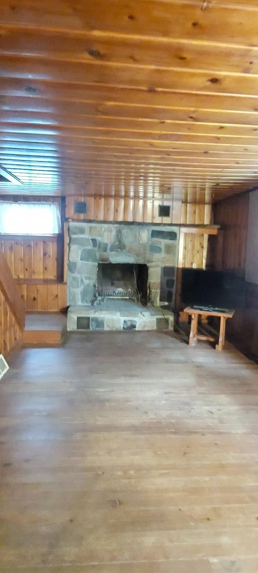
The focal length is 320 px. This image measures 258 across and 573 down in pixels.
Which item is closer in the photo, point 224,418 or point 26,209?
point 224,418

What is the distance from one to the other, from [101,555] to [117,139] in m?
2.32

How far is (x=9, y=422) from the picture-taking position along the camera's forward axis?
92.4 inches

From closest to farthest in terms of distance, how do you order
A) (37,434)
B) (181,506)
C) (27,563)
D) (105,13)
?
(105,13), (27,563), (181,506), (37,434)

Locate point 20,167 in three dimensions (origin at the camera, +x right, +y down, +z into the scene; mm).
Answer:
(-1061, -1168, 3017)

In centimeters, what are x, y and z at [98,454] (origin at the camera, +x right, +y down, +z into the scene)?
(-19, 106, 206)

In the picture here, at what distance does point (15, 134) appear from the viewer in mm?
2125

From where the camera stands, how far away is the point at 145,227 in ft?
15.8

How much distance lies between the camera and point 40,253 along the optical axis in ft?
16.8

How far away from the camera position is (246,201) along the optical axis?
4.21 metres

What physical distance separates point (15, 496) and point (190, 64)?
2.28 m

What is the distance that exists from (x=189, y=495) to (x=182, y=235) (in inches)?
148

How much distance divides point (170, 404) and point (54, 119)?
7.54 ft

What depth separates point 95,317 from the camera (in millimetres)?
4559

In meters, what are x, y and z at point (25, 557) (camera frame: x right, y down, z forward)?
(-0.44, 1.16, 1.41)

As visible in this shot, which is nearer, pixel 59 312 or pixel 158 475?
pixel 158 475

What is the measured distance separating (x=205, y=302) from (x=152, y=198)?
1691 millimetres

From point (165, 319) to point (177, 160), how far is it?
2.55 metres

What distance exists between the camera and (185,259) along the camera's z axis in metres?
5.04

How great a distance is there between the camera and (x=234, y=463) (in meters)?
2.05

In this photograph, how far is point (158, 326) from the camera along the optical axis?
4.67 metres

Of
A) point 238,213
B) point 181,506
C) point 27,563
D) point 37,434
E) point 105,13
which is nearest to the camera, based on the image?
point 105,13

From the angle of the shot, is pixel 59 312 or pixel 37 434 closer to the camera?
pixel 37 434
